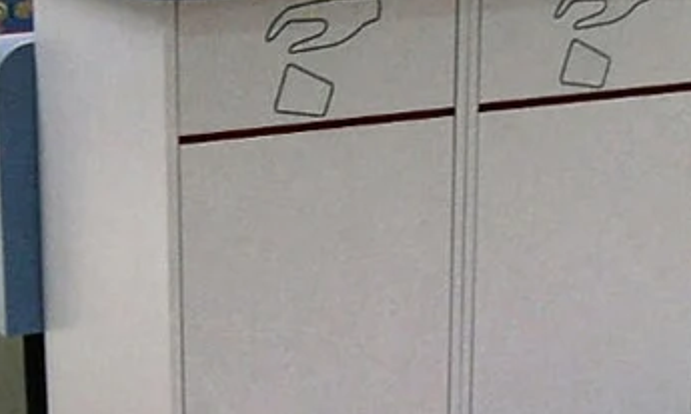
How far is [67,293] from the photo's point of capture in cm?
363

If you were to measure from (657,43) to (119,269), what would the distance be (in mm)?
1187

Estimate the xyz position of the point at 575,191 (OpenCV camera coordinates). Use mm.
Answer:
(466, -32, 3649)

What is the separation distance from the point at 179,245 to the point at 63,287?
508 mm

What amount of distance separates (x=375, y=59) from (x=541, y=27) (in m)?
0.39

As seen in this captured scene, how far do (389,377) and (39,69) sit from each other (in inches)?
36.7

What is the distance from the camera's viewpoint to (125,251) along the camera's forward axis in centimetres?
338

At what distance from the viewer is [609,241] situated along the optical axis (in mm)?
3721

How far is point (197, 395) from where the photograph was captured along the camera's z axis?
10.9 feet

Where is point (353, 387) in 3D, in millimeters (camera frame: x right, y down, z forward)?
(15, 344, 3472)

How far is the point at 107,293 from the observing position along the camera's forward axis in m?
3.47

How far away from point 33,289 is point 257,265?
2.06 ft

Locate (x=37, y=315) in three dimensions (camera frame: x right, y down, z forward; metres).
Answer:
(-0.63, 0.22, 3.74)

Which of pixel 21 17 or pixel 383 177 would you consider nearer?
pixel 383 177

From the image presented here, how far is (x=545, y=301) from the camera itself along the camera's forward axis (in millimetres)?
3667

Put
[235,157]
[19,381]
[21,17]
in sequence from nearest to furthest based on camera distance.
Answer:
[235,157]
[19,381]
[21,17]

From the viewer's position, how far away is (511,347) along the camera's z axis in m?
3.65

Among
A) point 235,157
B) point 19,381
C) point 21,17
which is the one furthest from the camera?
point 21,17

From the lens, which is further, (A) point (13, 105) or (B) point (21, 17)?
(B) point (21, 17)

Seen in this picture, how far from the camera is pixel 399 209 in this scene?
136 inches

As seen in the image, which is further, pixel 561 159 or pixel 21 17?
pixel 21 17

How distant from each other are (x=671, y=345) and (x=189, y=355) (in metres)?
1.13

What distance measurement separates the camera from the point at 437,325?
140 inches
